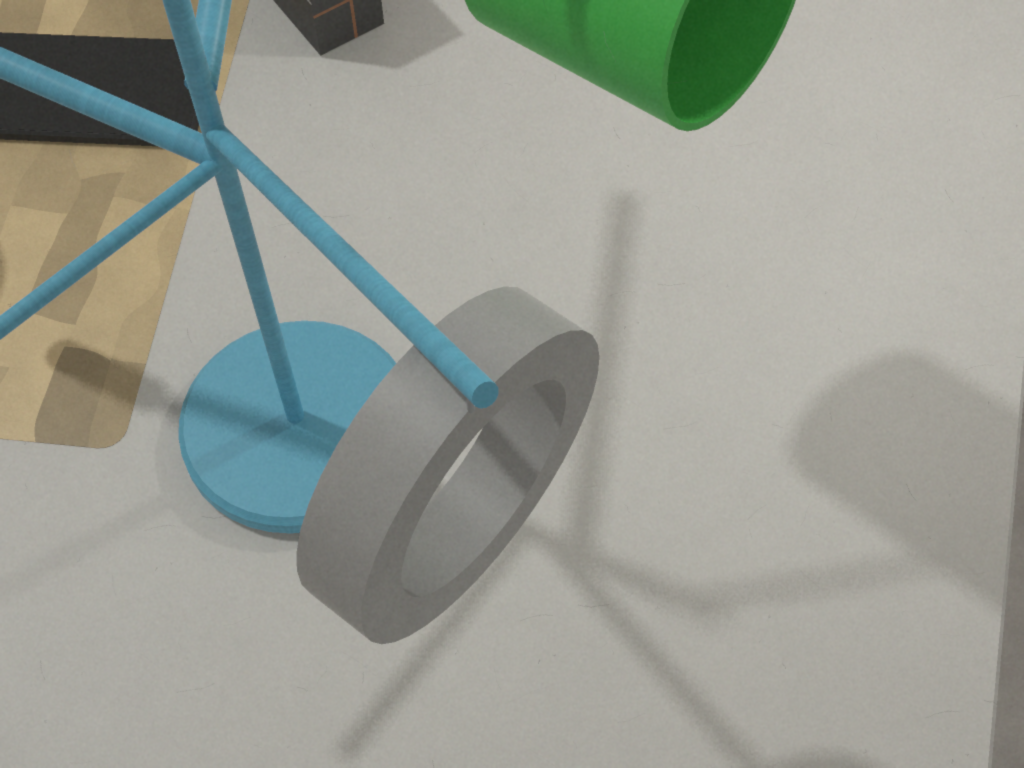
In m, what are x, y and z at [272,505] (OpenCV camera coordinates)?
(-0.109, 0.055, 0.652)

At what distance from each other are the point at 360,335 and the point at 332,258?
0.943 feet

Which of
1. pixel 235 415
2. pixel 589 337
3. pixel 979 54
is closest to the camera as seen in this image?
pixel 589 337

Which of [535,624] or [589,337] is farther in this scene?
[535,624]

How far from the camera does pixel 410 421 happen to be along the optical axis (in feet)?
1.22

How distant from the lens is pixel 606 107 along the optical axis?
789mm

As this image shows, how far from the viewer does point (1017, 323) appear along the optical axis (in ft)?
2.34

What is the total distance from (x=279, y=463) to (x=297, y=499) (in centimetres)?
2.1

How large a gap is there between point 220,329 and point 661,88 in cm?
33.6

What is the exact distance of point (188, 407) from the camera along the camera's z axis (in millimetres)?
678

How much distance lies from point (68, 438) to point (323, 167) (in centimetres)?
19.9

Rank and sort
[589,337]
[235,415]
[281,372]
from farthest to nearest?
[235,415]
[281,372]
[589,337]

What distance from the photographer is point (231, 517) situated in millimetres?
658

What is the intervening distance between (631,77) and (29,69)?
217 millimetres

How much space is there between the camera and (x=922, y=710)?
0.61 meters

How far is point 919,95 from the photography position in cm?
79.1

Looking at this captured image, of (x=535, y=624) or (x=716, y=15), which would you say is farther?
(x=535, y=624)

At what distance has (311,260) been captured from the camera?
73.8cm

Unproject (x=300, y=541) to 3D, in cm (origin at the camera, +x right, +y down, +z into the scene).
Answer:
(-5.7, 4.3, 38.9)

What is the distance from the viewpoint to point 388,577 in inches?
15.38

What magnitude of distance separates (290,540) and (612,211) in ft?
0.80

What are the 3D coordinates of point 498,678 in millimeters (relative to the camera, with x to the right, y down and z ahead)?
(-6, 128, 624)

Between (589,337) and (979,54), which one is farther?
(979,54)
